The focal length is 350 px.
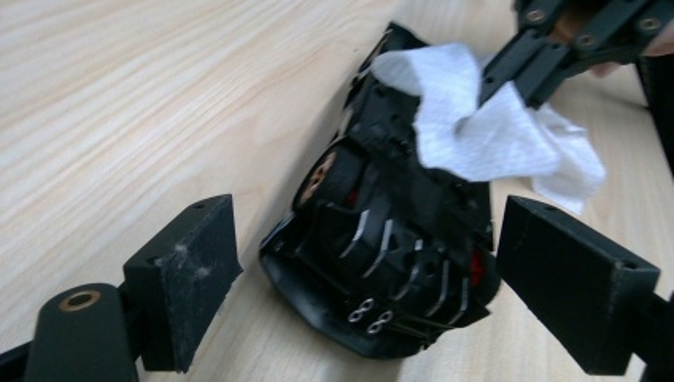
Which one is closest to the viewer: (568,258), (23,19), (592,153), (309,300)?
(568,258)

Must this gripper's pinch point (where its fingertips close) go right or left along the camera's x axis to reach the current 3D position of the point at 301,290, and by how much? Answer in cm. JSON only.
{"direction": "left", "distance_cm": 1.9}

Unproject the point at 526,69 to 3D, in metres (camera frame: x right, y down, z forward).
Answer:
(0.079, -0.051, 0.143)

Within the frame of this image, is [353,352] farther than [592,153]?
No

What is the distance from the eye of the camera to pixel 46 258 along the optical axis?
0.101 metres

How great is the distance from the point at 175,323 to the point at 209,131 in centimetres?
9.7

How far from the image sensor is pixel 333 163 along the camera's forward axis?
91mm

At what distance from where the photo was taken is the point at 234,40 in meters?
0.181

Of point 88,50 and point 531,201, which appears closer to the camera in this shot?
point 531,201

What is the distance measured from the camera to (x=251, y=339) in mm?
106

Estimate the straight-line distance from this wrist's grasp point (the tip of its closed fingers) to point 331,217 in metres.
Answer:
0.022

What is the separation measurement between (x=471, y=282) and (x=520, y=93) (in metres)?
0.091

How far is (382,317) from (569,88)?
27.8cm

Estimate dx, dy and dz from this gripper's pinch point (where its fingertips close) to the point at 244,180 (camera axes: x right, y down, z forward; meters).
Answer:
(-0.046, -0.012, 0.022)

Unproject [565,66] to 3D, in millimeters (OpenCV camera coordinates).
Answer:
(98, -54, 148)

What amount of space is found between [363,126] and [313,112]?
74 millimetres

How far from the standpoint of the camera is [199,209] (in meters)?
0.083

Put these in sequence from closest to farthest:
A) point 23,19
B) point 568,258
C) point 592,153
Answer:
point 568,258, point 23,19, point 592,153

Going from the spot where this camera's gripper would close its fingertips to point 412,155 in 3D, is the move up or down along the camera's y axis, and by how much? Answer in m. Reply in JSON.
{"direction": "up", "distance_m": 0.020}

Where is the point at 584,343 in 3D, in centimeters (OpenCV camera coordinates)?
(4.8, 3.0, 6.7)

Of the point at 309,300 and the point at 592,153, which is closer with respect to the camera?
the point at 309,300

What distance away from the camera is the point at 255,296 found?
0.371 ft

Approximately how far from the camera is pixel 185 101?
0.148m

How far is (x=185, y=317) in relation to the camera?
0.219 ft

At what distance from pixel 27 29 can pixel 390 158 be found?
0.161m

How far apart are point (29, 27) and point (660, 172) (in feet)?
1.249

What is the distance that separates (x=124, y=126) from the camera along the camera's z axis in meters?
0.132
